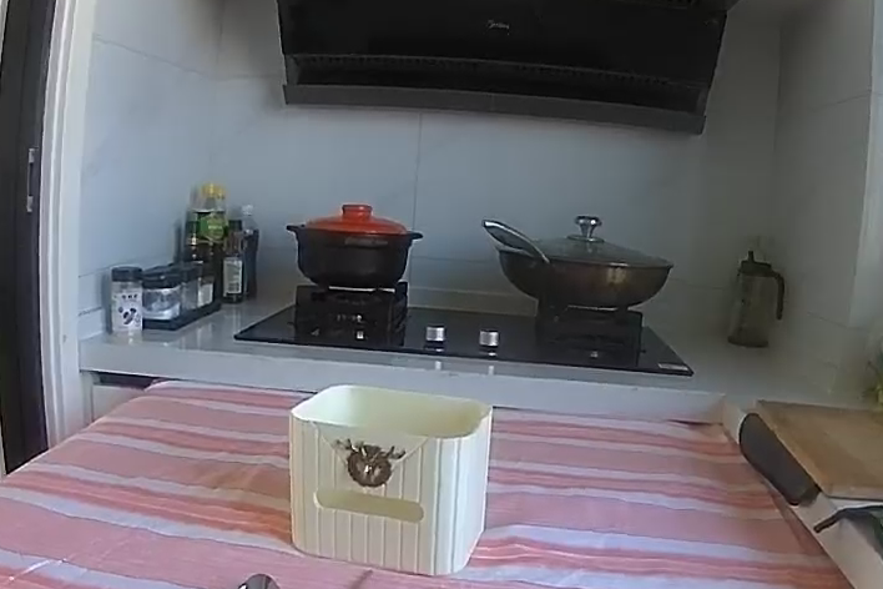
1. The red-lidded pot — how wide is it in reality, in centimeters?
20.4
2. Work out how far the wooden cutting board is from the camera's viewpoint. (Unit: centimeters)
78.6
